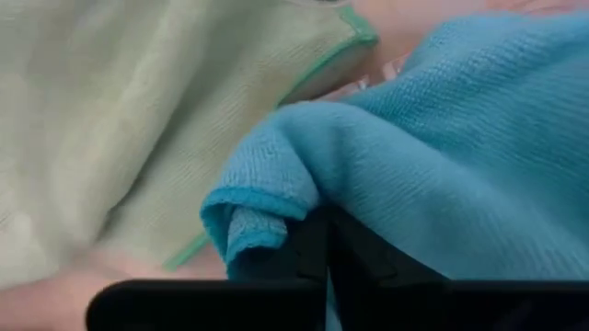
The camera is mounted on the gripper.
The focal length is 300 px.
How far away does the blue towel at (275,216) sit from the point where this was shot?
8.8 cm
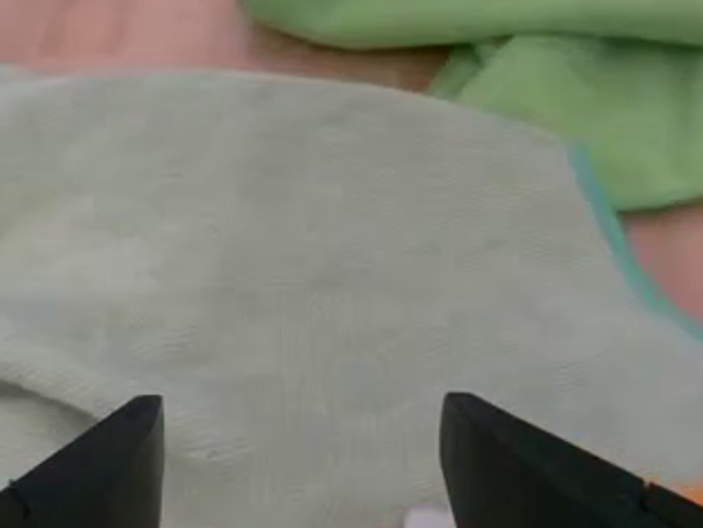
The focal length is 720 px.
How far away does the spot at pixel (69,7) sit from the point where this was shot?
34.8 cm
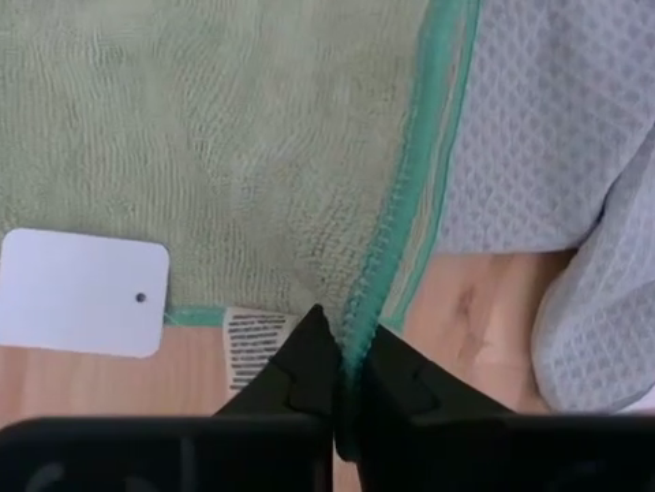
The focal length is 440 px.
How far away does the white tag at (79,290) sit from the point where this was shot?
15.0 cm
